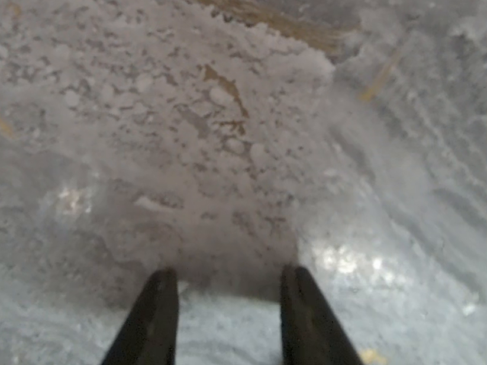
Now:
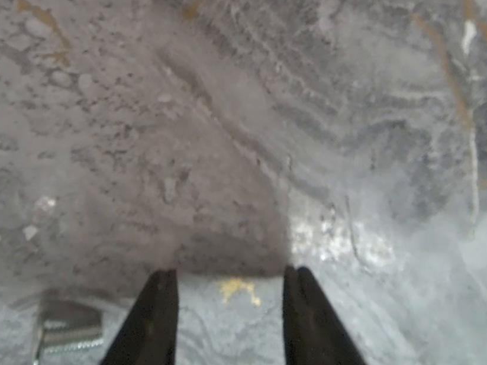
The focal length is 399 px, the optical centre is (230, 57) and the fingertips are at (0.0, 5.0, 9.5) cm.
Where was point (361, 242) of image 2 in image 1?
out of view
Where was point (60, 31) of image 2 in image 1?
[241, 101]
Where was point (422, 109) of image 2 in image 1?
out of view
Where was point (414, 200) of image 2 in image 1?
out of view
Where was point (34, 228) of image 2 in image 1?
[186, 282]
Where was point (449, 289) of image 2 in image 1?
out of view
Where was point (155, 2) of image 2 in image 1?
[335, 81]
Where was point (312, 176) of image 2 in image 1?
[462, 261]
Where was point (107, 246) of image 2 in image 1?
[252, 307]
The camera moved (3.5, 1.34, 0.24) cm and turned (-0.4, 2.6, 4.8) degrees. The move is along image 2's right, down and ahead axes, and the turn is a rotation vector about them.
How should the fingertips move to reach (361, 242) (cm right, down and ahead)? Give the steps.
Same point in image 1: out of view, so can't triangulate
Depth ≈ 10.1 cm
Right of the camera ≈ 3.3 cm
Down from the camera ≈ 4.4 cm
From the fingertips = (right, down, depth) - fingertips = (3.3, 4.4, 10.1) - (0.0, 5.0, 9.5) = (3.3, -0.6, 0.6) cm
Is that point where the fingertips would close? maybe
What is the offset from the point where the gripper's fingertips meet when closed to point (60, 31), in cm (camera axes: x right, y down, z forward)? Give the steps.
Same point in image 1: (241, 101)
Lens distortion: small
Without the rotation = (241, 101) rotated by (0.4, -2.6, -4.8) degrees = (226, 98)
Shift in x = 226 - 60 = 166 px
Pixels from centre = 226 - 230 = -4 px
Depth = (focal length × move right - pixels from centre × move ahead) / shift = (399 × 3.5 - (-4) × 0.24) / 166 = (1396.5 - (-0.96)) / 166 = 1397.46 / 166 = 8.4 cm
Right of the camera = (x - centre x) × depth / focal length = (60 - 230) × 8.4 / 399 = -3.6 cm
Down from the camera = (y - centre y) × depth / focal length = (31 - 57) × 8.4 / 399 = -0.5 cm
From the fingertips = (right, down, depth) - fingertips = (-3.6, -0.5, 8.4) - (0.0, 5.0, 9.5) = (-3.6, -5.5, -1.1) cm
Is that point where the fingertips would close? no
